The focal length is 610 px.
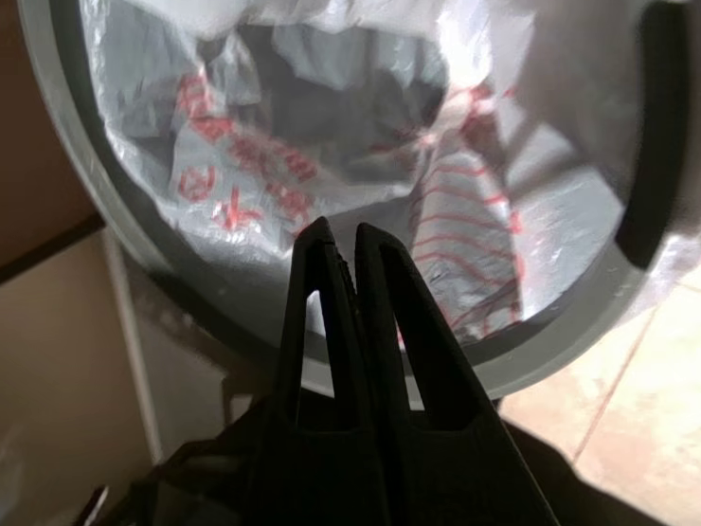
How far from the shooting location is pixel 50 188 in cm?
70.1

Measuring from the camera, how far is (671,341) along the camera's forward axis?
0.486 meters

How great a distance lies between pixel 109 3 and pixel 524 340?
19.9 centimetres

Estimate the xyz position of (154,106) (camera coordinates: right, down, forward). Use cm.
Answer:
(-8.8, -7.0, 26.6)

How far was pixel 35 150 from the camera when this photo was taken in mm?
666

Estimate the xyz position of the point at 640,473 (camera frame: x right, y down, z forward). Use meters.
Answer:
(0.261, 0.190, 0.566)

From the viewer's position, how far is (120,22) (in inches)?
9.17

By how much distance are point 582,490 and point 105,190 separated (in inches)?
21.19

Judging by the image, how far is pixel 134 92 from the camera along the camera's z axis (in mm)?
258

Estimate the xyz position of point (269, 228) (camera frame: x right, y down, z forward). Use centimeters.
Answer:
(-3.8, -1.6, 27.9)

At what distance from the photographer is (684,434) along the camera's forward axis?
1.712ft

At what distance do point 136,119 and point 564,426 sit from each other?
490 mm

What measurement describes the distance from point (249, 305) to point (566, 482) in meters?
0.482

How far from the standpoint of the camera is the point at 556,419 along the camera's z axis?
1.934ft

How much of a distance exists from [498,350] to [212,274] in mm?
143

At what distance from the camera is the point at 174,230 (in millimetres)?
302

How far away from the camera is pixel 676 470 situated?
543 mm
